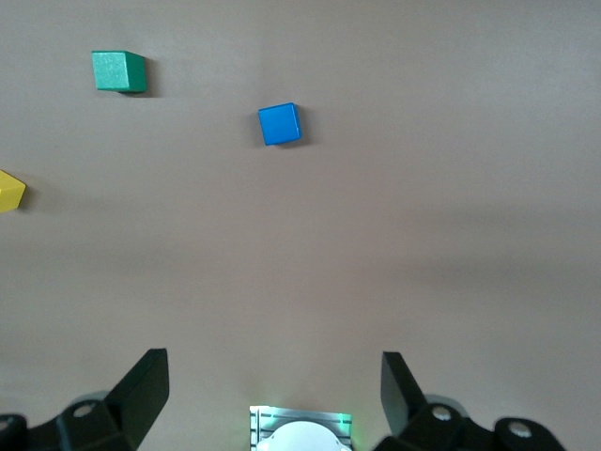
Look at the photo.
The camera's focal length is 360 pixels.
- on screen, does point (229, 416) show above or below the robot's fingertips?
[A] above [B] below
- [B] below
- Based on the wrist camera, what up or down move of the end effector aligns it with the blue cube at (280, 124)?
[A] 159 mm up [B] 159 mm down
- [A] 159 mm up
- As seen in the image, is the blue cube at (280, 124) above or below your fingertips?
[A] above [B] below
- [A] above
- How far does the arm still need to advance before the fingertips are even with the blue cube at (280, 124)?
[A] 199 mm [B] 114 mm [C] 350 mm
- [C] 350 mm
